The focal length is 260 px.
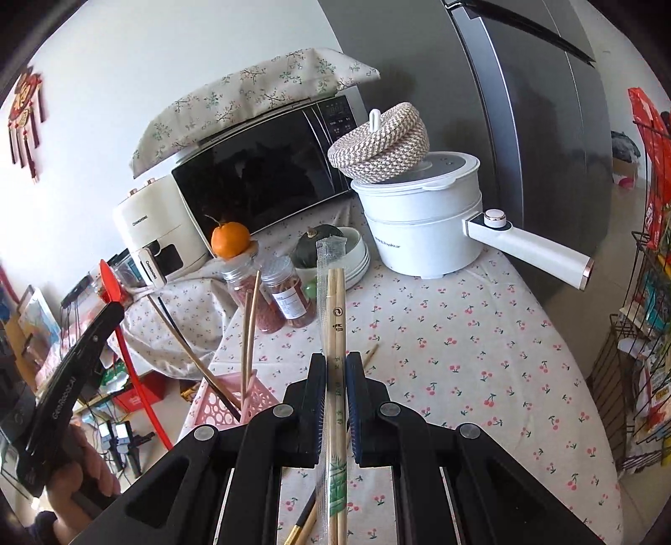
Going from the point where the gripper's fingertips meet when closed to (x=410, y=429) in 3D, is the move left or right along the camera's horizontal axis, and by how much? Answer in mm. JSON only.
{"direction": "right", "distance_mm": 21}

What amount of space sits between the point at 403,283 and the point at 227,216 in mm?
424

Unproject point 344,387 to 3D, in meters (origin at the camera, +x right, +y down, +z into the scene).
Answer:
(0.003, 0.041, 0.109)

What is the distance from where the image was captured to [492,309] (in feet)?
1.110

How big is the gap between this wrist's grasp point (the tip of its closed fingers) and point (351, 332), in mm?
280

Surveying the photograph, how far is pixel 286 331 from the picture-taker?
0.461 meters

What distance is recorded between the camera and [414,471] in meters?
0.051

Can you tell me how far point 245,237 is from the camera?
48.4 centimetres

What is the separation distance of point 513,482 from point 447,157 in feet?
1.629

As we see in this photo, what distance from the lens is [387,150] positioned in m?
0.325

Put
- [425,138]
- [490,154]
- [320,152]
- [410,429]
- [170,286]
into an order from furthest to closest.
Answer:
[170,286] → [320,152] → [490,154] → [425,138] → [410,429]

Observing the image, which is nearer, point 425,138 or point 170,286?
point 425,138

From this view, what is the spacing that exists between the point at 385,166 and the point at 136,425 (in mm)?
1284

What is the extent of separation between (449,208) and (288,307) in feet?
0.989

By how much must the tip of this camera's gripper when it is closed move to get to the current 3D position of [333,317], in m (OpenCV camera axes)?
(-0.003, -0.025, 0.005)

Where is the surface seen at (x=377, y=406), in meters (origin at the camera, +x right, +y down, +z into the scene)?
(0.013, 0.038, 0.081)

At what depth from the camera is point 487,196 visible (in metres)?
0.476

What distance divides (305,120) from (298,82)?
0.098 metres

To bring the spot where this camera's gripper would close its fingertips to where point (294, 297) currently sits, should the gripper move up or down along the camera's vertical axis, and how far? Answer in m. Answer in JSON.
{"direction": "up", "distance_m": 0.032}

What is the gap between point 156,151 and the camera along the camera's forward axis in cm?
38.0

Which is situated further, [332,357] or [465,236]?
[465,236]

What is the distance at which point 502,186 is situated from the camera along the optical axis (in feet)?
1.380

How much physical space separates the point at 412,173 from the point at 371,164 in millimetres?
77

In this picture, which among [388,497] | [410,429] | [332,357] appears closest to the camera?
[410,429]

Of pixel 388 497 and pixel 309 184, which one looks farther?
pixel 309 184

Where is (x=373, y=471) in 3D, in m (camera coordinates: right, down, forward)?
(0.039, 0.188, 0.228)

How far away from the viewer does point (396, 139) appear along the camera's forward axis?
1.008 ft
